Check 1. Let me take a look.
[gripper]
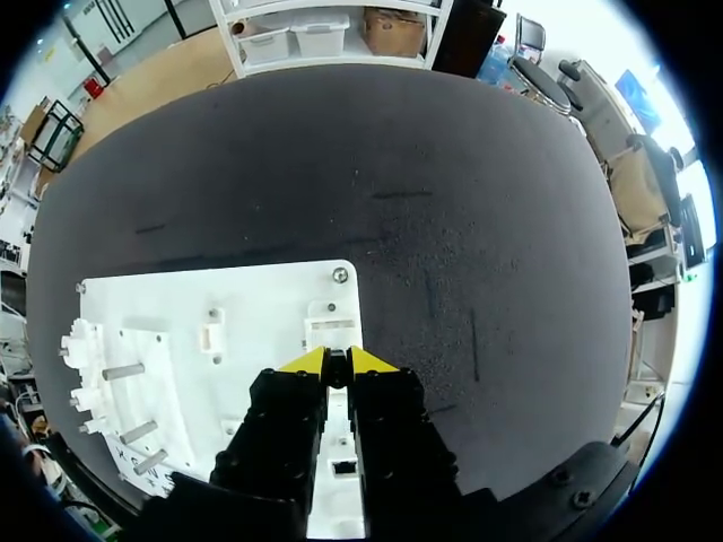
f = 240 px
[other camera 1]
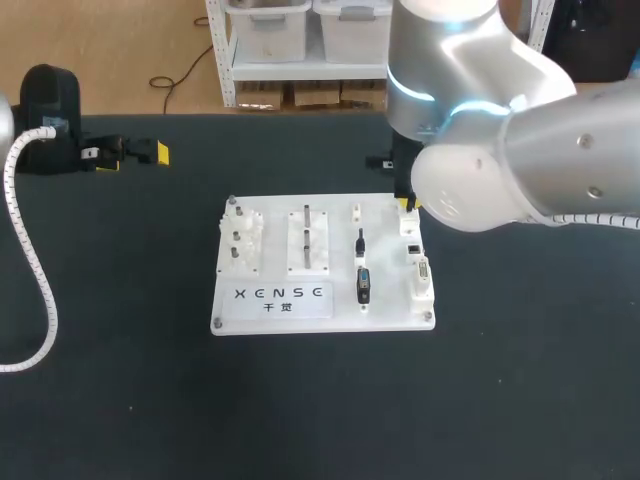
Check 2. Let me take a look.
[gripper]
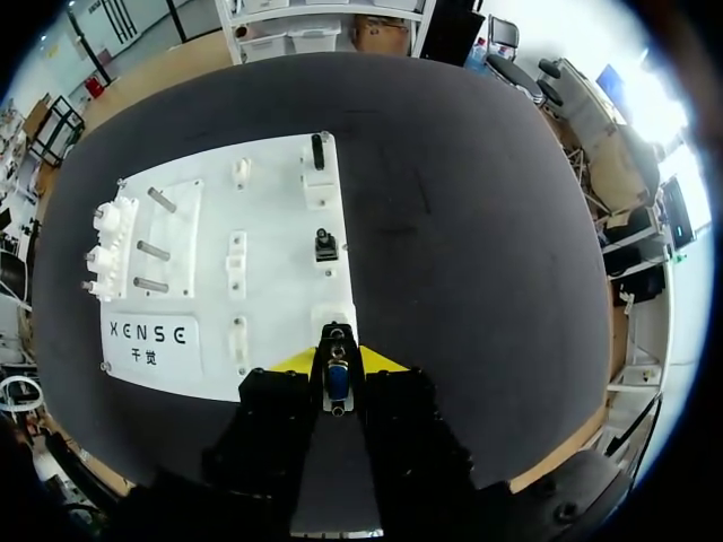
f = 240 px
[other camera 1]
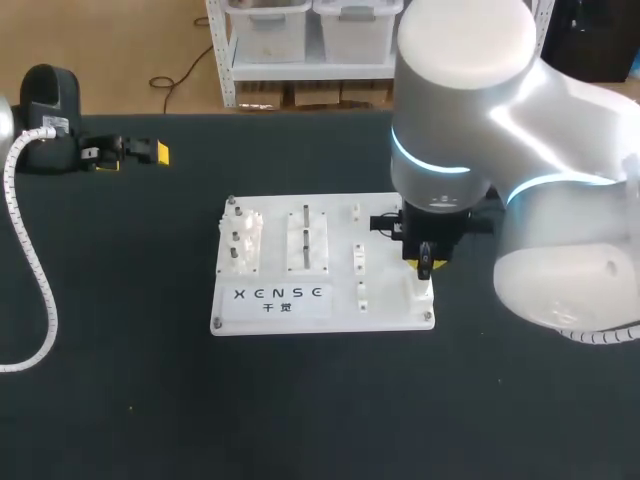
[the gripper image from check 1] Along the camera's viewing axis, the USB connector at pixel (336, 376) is 9 cm out.
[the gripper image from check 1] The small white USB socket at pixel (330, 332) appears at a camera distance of 12 cm.
